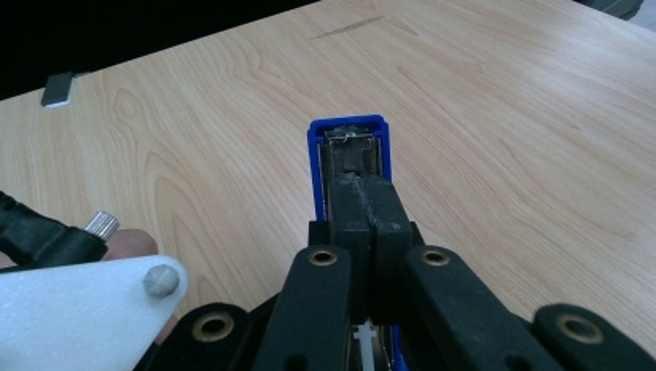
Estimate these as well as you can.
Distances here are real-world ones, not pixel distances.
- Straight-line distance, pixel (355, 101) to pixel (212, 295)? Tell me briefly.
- Best guess: 186 millimetres.
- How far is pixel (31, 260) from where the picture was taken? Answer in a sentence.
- It's about 63 millimetres away.
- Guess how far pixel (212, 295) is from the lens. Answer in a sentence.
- Pixel (212, 295) sits about 189 millimetres away.
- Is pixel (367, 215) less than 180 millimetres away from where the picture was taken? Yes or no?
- yes
